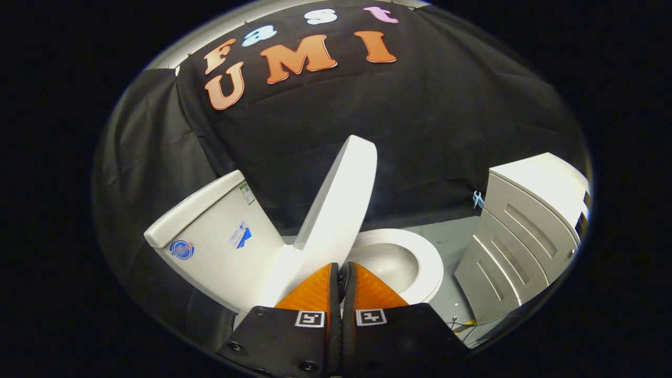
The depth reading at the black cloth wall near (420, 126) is 80 cm.
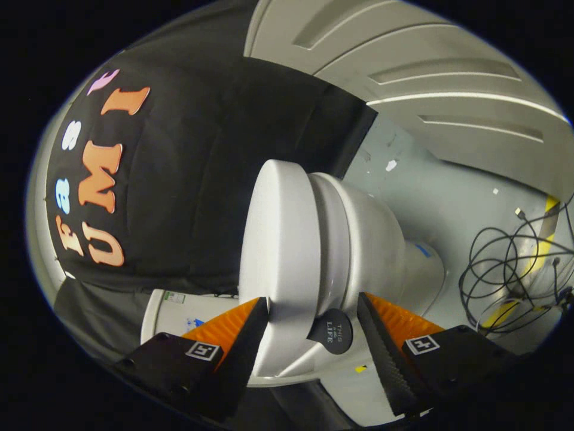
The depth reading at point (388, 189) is 58 cm.
